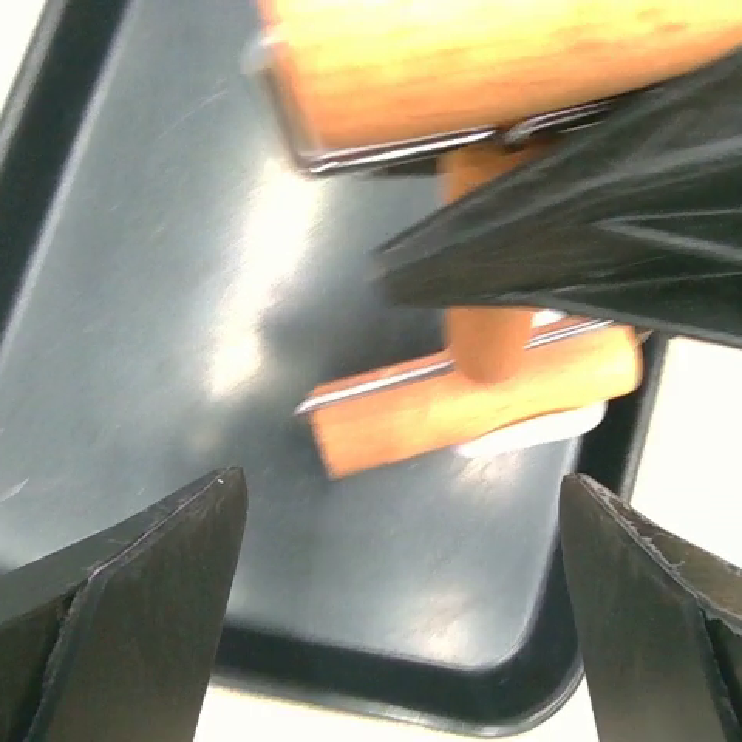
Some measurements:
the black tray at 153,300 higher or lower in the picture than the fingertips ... Higher
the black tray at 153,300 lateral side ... Left
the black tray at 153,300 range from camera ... 23 cm
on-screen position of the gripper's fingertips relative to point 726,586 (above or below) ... Above
